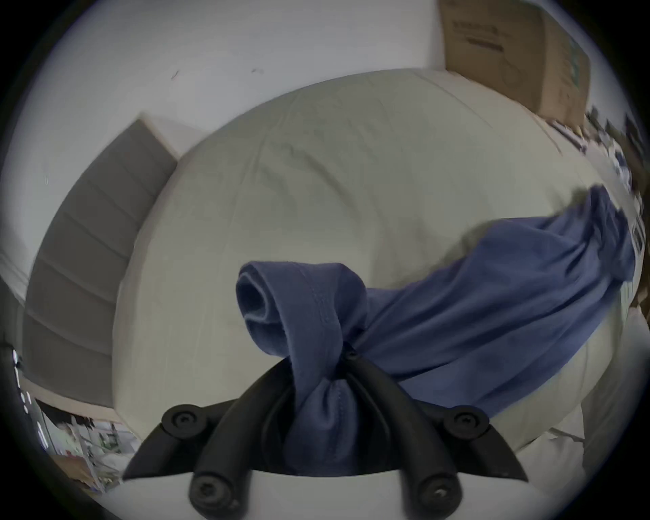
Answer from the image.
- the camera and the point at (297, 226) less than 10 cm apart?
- No
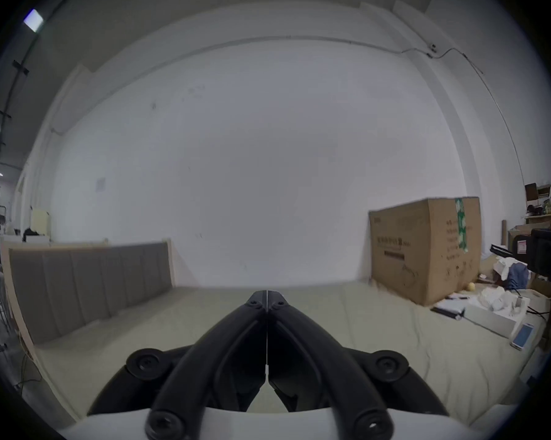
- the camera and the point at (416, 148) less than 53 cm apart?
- No
